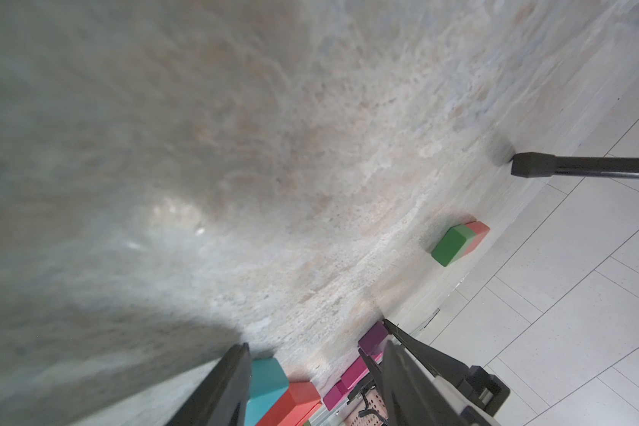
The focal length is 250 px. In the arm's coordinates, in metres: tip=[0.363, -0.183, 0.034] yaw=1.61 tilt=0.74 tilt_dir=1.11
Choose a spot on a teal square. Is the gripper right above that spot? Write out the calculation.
Teal square: at (266, 383)
Spot straight below the gripper: (289, 309)
Gap right in the image ≈ -0.020 m
Gap up in the image ≈ -0.021 m
Image right, in the arm's axes = (cos(yaw), sin(yaw)) = (cos(1.61), sin(1.61)) = (-0.039, 0.999)
Image up, in the arm's axes = (-sin(yaw), cos(yaw)) = (-0.999, -0.039)
Move = gap right × image right + gap up × image up = -0.020 × (-0.039, 0.999) + (-0.021) × (-0.999, -0.039) = (0.022, -0.019) m
Goal = tip + move = (0.363, -0.183) + (0.022, -0.019) = (0.385, -0.202) m
Length of the move = √(0.022² + (-0.019)²) = 0.029 m
Lined up (within 0.02 m)? 0.029 ≥ 0.02, so no
